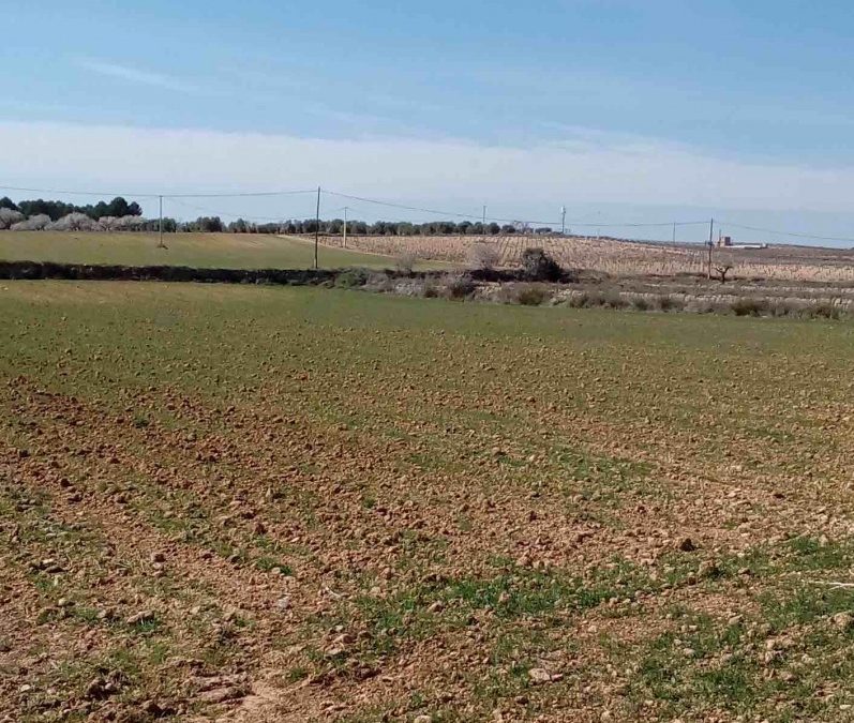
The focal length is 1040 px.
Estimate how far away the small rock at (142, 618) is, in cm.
750.8
